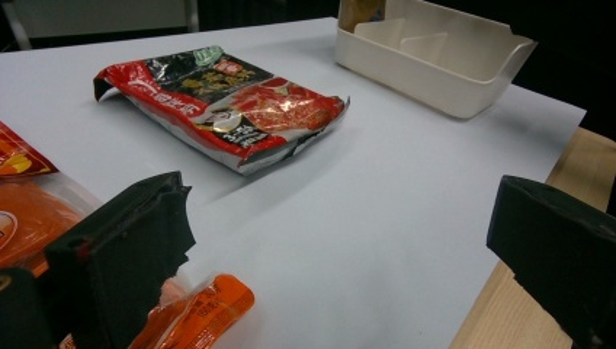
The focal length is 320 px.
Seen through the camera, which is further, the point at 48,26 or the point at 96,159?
the point at 48,26

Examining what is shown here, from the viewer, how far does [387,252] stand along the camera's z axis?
20.7cm

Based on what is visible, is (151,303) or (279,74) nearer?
(151,303)

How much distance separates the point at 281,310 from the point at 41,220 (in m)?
0.139

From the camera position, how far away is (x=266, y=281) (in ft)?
0.586

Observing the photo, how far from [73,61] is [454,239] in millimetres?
434

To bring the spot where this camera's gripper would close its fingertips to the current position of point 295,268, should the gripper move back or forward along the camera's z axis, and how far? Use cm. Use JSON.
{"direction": "forward", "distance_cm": 7.5}

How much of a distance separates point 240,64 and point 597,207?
1.269 feet

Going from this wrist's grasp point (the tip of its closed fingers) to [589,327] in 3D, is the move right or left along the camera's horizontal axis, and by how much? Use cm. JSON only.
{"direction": "right", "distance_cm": 4.3}

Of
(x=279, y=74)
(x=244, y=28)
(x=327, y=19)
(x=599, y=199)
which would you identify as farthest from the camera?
(x=327, y=19)

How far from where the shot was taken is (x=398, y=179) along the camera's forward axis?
0.271m

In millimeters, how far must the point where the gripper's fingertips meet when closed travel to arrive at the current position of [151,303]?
66

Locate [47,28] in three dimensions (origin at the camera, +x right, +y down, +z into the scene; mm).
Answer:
(-1122, -630, 1347)

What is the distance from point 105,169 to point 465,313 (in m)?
0.258

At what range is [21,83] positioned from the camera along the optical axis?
0.306 meters

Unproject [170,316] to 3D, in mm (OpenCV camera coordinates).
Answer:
(-60, 62, 138)

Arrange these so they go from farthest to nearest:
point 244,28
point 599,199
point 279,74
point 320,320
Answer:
point 244,28, point 279,74, point 599,199, point 320,320

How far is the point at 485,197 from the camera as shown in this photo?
269 mm

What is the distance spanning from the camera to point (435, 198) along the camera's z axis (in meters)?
0.258

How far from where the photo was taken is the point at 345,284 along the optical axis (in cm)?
18.4

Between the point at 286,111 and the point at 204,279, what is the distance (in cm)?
14.8

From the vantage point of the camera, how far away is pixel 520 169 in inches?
12.30

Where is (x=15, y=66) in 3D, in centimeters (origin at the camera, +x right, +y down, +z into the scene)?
(-30.8, -11.4, 32.9)

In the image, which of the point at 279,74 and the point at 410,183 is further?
the point at 279,74

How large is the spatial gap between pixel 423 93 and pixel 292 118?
0.204 m

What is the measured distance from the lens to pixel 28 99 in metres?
0.286

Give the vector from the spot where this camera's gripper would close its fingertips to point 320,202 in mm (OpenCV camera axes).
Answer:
(-1, 13, 121)
